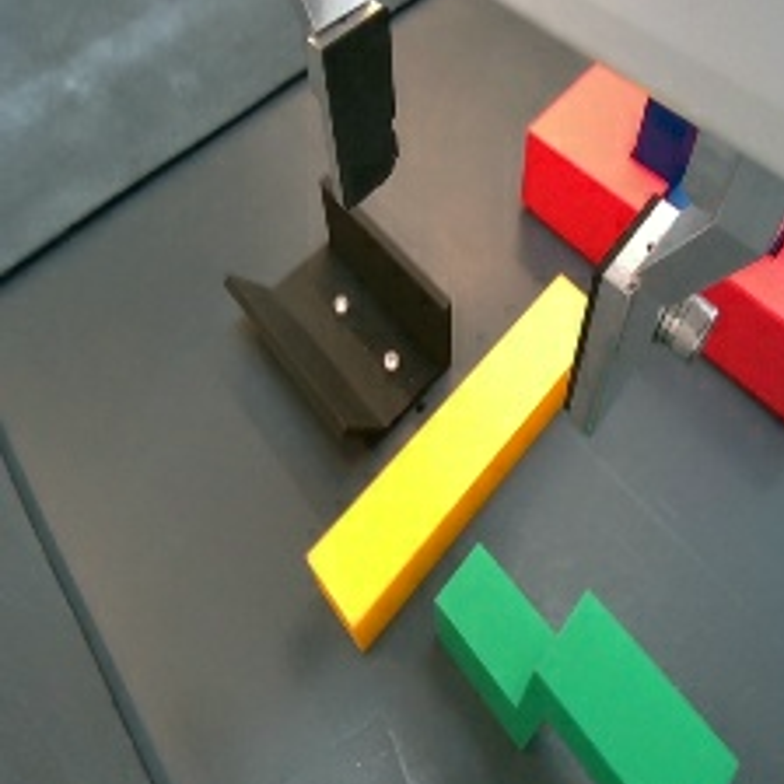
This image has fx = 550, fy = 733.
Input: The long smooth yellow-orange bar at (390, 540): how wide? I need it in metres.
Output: 0.050
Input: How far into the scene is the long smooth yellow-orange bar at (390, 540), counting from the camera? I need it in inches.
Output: 10.7
